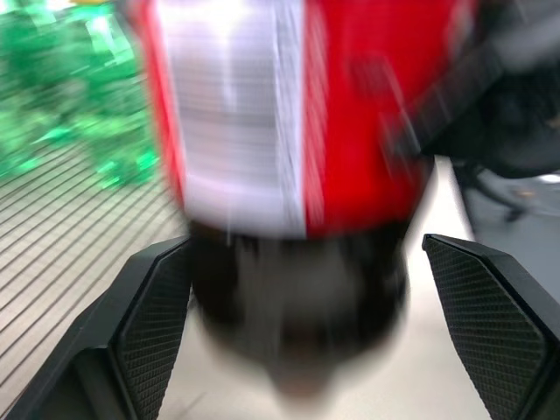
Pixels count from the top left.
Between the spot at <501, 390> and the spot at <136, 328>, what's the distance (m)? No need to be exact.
0.07 m
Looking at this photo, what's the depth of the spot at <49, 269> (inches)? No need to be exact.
9 in
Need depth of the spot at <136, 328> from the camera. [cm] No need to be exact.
6 cm
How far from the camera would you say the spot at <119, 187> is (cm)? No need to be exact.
31 cm
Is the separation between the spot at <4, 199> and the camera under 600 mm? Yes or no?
Yes
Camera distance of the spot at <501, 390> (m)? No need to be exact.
0.07 m
